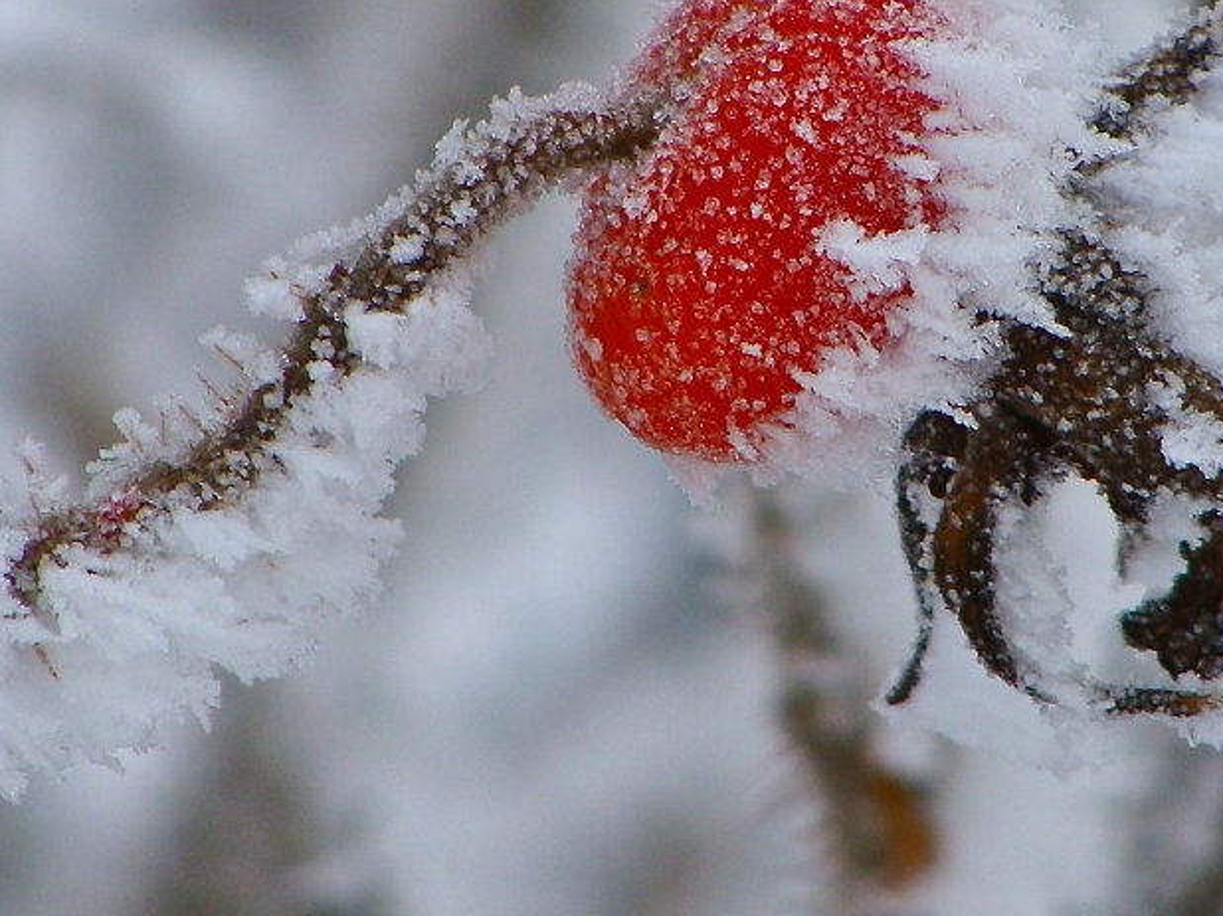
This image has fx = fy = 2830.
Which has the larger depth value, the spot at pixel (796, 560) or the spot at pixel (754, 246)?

The spot at pixel (796, 560) is the farther one.

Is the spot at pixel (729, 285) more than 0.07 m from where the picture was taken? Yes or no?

yes

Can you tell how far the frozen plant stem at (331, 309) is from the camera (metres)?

I'd say 0.088 m.

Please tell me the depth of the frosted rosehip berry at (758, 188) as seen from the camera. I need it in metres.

Estimated at 0.092 m.

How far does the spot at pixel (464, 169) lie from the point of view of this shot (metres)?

0.088 m.

